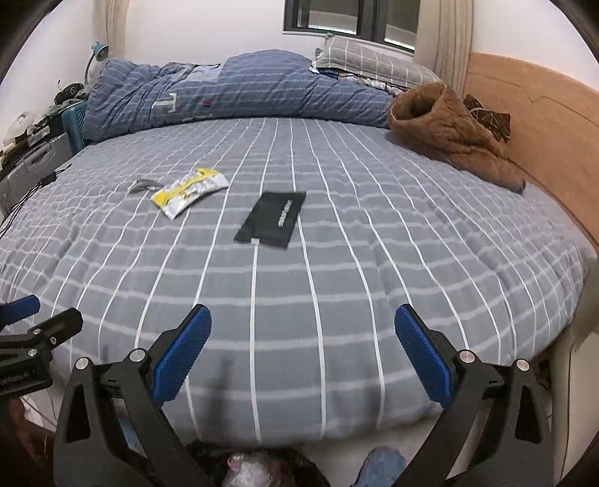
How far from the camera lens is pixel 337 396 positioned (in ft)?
0.459

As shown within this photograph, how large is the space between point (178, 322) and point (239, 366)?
0.061m

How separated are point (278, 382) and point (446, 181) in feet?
1.616

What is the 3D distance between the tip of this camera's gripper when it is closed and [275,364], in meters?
0.054

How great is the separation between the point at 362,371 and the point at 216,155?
48.3 centimetres

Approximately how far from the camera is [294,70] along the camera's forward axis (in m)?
0.722

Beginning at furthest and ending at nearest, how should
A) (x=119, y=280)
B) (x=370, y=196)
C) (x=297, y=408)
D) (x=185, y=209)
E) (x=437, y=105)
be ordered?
(x=437, y=105), (x=370, y=196), (x=185, y=209), (x=119, y=280), (x=297, y=408)

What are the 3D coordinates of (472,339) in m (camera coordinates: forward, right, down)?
(0.164, 0.160, 0.091)

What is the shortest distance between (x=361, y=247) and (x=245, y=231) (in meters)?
0.129

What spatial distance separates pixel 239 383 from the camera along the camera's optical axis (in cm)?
13.4

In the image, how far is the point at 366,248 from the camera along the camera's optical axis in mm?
245

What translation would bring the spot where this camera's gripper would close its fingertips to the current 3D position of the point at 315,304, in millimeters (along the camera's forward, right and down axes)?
(50, 7, 11)

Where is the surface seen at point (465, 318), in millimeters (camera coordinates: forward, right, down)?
(179, 159, 73)

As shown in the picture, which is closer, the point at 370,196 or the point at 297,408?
the point at 297,408

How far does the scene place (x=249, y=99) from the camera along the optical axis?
0.737 meters

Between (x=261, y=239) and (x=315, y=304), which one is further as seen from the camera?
(x=261, y=239)

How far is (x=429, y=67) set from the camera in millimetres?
906

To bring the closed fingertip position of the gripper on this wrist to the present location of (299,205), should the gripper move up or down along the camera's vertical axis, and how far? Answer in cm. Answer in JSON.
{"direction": "up", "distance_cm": 8.6}

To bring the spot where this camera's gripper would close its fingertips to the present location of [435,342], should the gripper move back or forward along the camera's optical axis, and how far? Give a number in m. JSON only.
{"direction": "back", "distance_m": 0.054}

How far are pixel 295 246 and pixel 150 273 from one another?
154 mm

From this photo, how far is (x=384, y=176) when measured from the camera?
0.405m

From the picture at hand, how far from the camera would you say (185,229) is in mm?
253

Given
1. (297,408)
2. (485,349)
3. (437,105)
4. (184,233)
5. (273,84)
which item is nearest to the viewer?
(297,408)

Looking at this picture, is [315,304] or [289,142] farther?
[289,142]

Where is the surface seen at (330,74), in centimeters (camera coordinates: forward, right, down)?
(76.9, 10.9, -70.8)

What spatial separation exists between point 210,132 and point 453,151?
29.38 inches

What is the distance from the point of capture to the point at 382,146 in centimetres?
60.5
